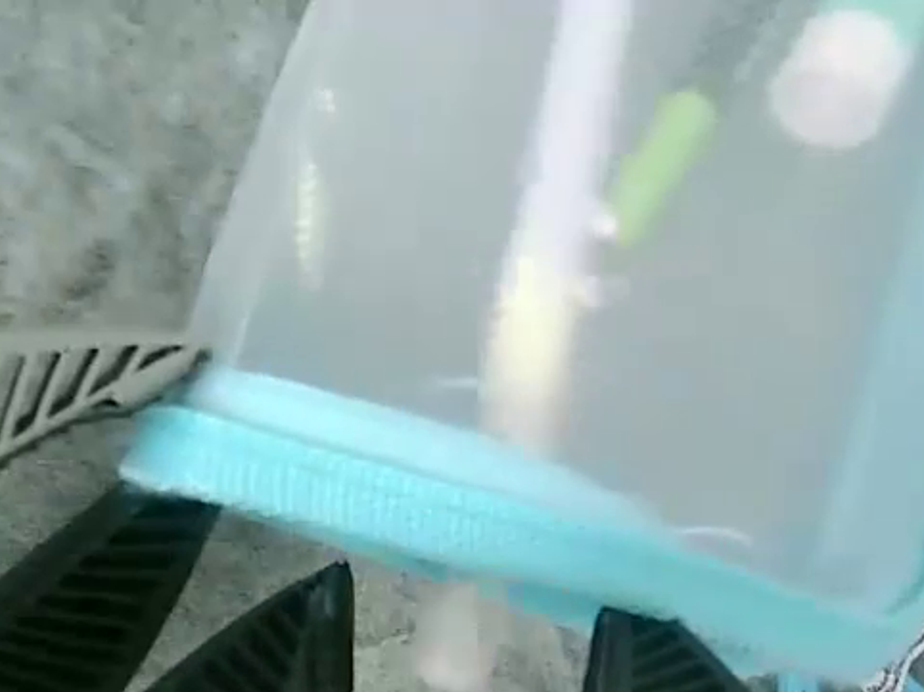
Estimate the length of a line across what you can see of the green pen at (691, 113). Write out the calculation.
Actual span ≈ 1.2 cm
Edges: (665, 97), (714, 128)
Span in pixels = sqrt((714 - 665)^2 + (128 - 97)^2) = 58 px
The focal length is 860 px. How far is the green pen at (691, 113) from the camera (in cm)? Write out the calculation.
Depth = focal length * actual span / span in pixels = 860 * 1.2 / 58 = 17.8 cm
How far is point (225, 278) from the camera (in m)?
0.191
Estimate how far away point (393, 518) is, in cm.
11.9
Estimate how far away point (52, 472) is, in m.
0.212
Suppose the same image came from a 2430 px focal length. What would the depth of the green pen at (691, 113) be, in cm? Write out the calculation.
Depth = focal length * actual span / span in pixels = 2430 * 1.2 / 58 = 50.3 cm
